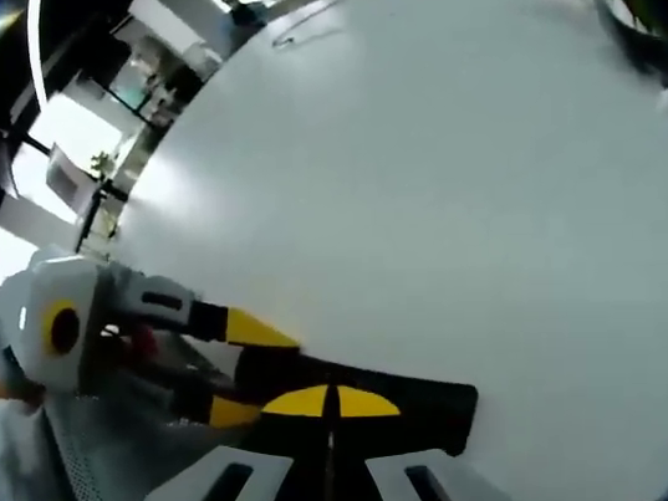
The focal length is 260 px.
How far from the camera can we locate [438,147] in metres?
0.175

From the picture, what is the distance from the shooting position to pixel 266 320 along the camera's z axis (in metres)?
0.186

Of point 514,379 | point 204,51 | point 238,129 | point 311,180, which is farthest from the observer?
point 204,51

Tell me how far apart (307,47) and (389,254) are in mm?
473

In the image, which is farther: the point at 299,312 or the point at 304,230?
the point at 304,230

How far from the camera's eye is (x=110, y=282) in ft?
0.386

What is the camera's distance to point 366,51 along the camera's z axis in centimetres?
28.8

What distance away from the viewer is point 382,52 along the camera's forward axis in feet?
0.884

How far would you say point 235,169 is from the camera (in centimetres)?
30.2

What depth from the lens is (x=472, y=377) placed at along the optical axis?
0.362 feet

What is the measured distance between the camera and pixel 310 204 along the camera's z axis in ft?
0.694

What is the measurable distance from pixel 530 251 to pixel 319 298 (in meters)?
0.136

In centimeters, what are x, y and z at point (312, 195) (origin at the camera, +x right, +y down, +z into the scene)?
(-1.7, -4.5, 21.4)

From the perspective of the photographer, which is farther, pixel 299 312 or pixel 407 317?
pixel 299 312

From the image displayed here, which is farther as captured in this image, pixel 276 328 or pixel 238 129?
pixel 238 129

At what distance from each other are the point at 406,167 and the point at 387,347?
12.5cm

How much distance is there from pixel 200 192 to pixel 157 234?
124mm

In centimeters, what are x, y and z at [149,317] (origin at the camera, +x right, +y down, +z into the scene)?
(-10.9, 3.9, 12.5)

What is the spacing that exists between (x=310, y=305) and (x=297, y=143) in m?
0.173

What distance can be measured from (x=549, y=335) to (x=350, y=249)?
0.136m

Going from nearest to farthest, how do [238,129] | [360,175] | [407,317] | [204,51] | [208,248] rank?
[407,317]
[360,175]
[208,248]
[238,129]
[204,51]

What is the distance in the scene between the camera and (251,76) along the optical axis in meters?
0.472

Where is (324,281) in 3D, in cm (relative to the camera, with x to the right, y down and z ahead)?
(-0.7, 2.1, 17.6)
